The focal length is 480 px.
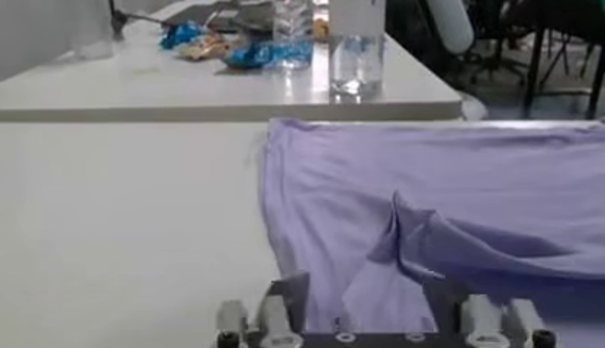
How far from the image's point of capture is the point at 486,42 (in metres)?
3.95

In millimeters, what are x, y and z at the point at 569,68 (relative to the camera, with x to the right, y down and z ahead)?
(2220, -874, 3790)

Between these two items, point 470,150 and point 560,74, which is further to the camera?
point 560,74

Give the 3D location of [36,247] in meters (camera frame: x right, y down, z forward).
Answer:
(-0.160, 0.044, 0.302)

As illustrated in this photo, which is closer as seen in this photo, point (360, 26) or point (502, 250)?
point (502, 250)

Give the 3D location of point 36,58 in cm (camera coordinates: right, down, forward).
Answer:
(-109.7, -47.9, 207.0)

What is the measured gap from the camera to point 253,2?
57.48 inches

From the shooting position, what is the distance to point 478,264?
10.49 inches

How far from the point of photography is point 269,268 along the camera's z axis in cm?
27.4

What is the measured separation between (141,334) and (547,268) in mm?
212

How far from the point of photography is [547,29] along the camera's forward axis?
2670 mm

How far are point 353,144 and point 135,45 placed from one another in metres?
0.62

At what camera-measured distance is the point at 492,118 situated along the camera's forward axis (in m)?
2.87

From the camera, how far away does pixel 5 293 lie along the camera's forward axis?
262mm

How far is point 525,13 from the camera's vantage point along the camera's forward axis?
2.85 meters

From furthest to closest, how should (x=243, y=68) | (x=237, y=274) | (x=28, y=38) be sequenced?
(x=28, y=38), (x=243, y=68), (x=237, y=274)

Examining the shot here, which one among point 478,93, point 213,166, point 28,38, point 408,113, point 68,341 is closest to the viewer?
point 68,341

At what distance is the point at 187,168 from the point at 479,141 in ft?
0.85

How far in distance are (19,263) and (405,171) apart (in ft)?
0.88

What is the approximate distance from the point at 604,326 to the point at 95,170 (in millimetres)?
370

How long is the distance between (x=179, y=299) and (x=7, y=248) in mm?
125

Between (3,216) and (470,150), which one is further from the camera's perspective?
(470,150)

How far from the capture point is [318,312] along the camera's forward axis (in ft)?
0.85
